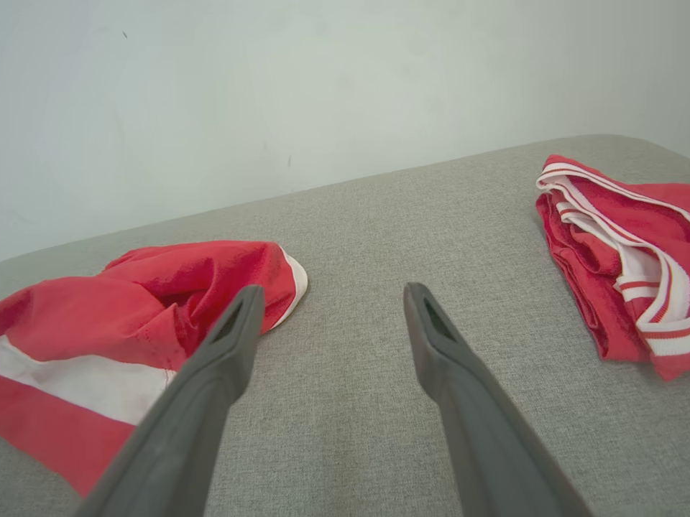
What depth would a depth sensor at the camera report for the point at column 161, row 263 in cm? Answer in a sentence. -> From the viewpoint of this photo, the point at column 161, row 263 is 24.9 cm away.
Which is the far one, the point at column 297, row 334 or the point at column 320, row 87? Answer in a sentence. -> Comparing how far the point at column 297, row 334 and the point at column 320, row 87 are from the camera, the farther is the point at column 320, row 87.
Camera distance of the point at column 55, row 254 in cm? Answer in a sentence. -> Looking through the camera, the point at column 55, row 254 is about 48.0 cm away.
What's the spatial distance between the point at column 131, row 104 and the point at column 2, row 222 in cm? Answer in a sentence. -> The direct distance between the point at column 131, row 104 and the point at column 2, row 222 works out to 41.4 cm.
